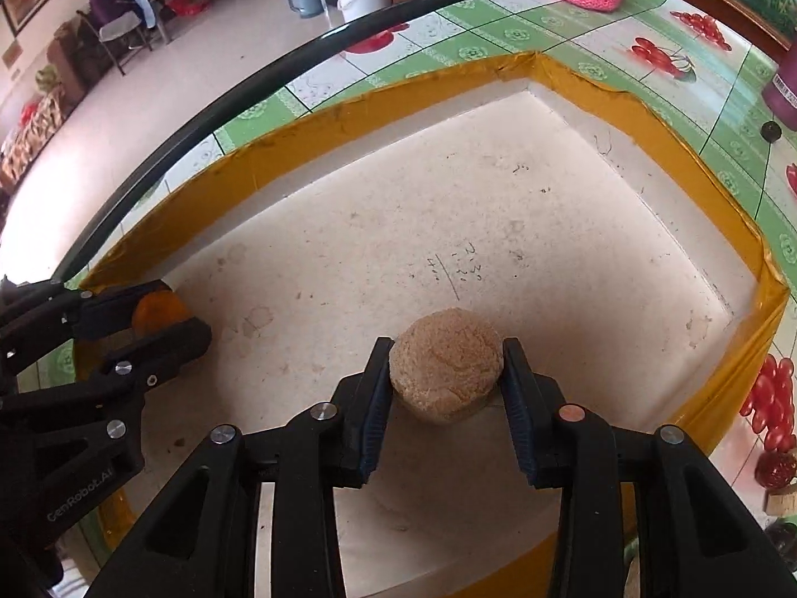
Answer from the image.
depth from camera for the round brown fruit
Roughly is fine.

4 inches

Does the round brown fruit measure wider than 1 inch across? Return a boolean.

true

